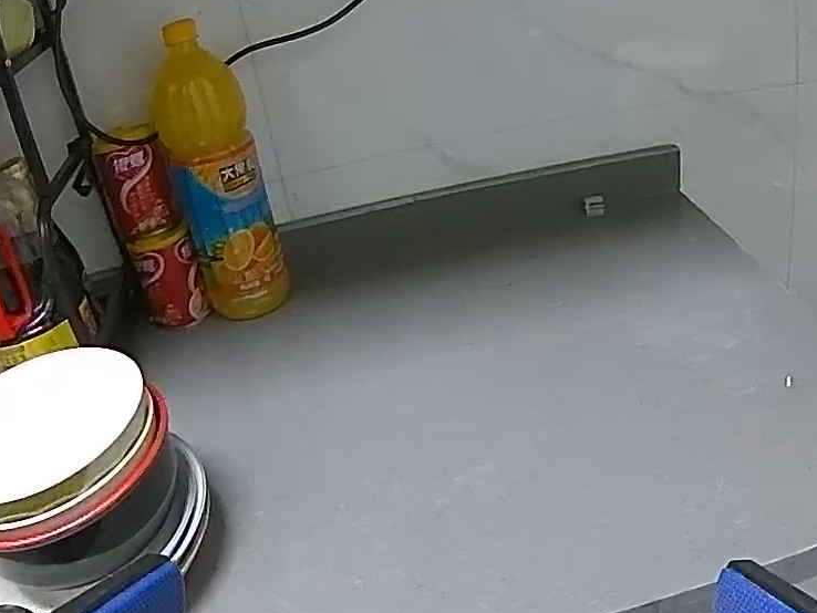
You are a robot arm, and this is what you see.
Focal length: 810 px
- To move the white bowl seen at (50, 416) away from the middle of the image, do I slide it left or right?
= left
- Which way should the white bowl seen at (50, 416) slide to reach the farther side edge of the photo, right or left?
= right
